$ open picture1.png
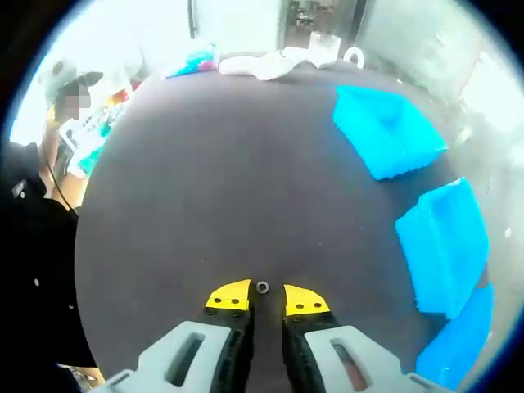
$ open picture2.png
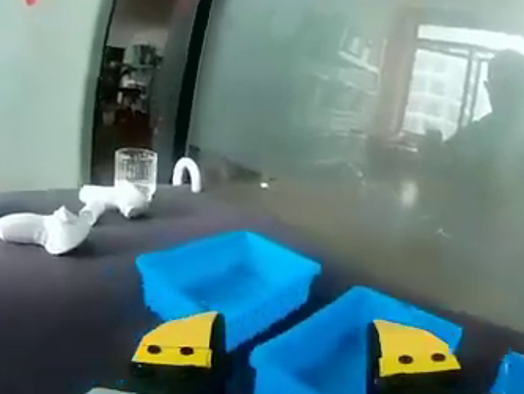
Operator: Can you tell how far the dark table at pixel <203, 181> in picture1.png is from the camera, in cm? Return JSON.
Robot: {"value_cm": 16}
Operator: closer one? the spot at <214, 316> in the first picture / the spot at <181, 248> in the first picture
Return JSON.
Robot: {"value": "spot at <214, 316> in the first picture"}
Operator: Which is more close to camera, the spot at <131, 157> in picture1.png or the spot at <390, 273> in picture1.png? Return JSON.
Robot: {"value": "spot at <390, 273> in picture1.png"}
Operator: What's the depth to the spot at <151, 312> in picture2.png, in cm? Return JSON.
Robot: {"value_cm": 31}
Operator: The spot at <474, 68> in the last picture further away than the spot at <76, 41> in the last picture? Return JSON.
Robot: {"value": false}
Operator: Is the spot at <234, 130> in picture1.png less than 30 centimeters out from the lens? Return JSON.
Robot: {"value": true}
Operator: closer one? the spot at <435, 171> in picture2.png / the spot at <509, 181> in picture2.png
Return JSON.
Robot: {"value": "spot at <509, 181> in picture2.png"}
